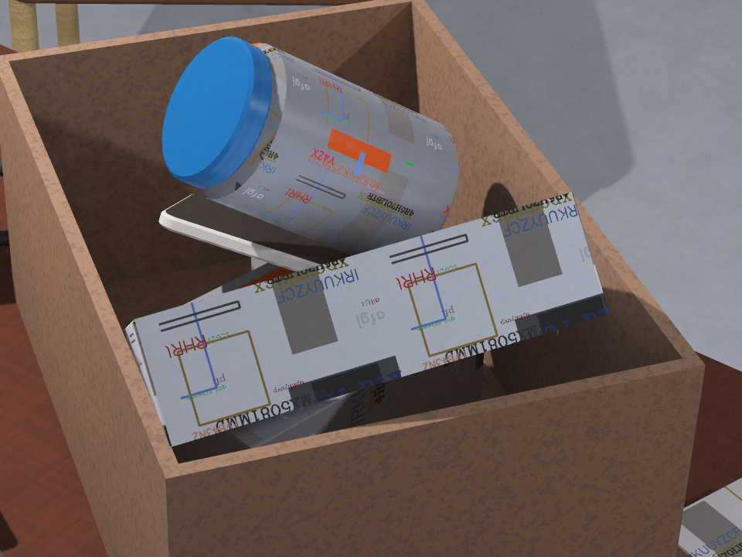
How far is it from the box at x=366, y=319 over to the jar at x=307, y=149?
Straight line: 158 mm.
Which lies at the greater depth: the spot at x=681, y=231 or the box at x=366, y=319?
The spot at x=681, y=231 is farther.
Depth estimate for the jar at x=307, y=149, please.
It's roughly 1068 mm from the lens.
Which of the spot at x=85, y=256 and the spot at x=474, y=70 is the camera farther from?
Probably the spot at x=474, y=70.
